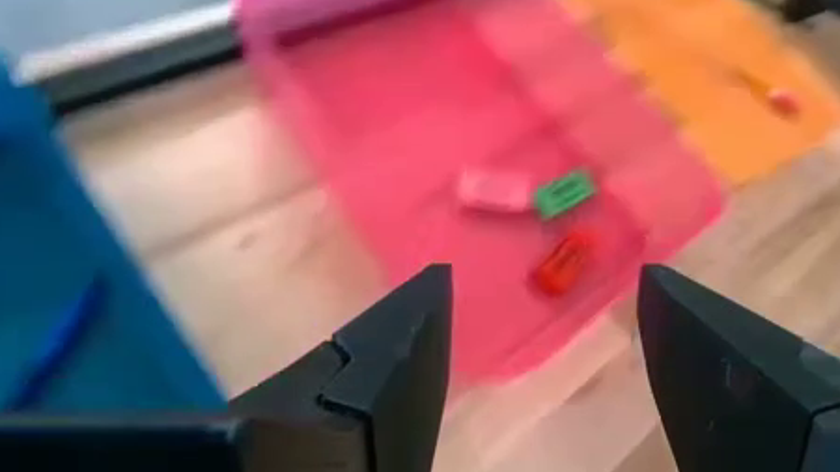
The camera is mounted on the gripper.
How far are the tips of the gripper jaws from the blue pen at [83, 308]?
Options: 0.158 meters | 0.056 meters | 0.265 meters | 0.094 meters
0.265 meters
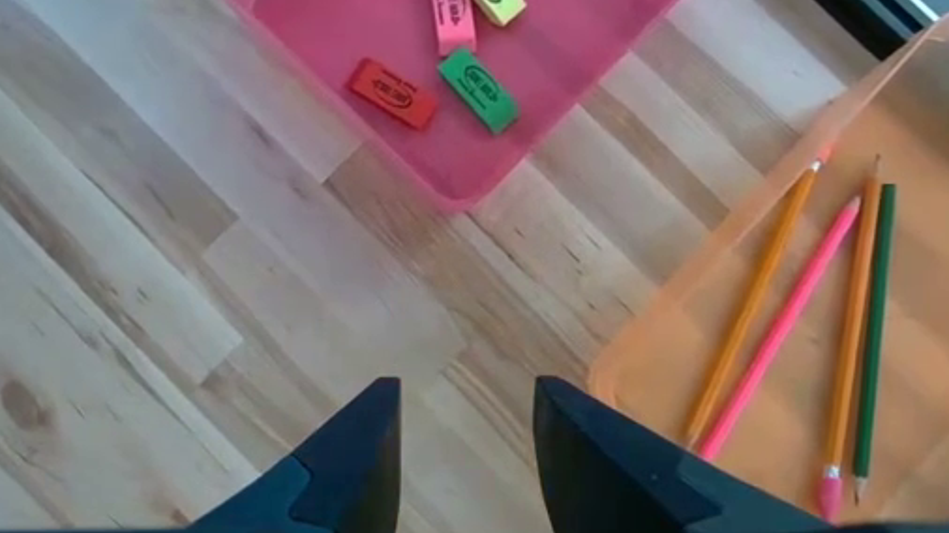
How far are the tips of the gripper jaws from the pink bin at [340, 8]?
Options: 0.493 meters | 0.181 meters | 0.813 meters | 0.299 meters
0.299 meters
